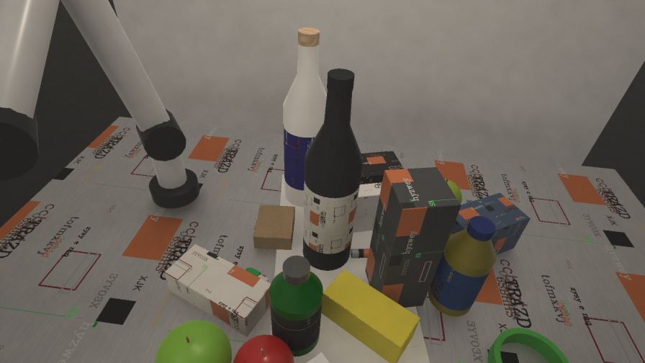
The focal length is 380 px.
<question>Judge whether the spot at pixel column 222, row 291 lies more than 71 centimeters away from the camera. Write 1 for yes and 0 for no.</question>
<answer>0</answer>
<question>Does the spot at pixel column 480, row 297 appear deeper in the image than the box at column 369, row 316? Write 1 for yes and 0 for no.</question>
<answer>1</answer>
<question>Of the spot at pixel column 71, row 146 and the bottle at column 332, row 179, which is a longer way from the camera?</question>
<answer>the spot at pixel column 71, row 146</answer>
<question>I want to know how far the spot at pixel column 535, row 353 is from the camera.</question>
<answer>49.6 centimeters</answer>
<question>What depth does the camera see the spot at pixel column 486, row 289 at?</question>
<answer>56.9 centimeters</answer>
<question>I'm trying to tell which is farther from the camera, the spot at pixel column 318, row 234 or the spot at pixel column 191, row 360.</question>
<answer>the spot at pixel column 318, row 234</answer>
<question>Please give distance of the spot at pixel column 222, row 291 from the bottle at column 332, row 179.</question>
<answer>20.7 centimeters</answer>
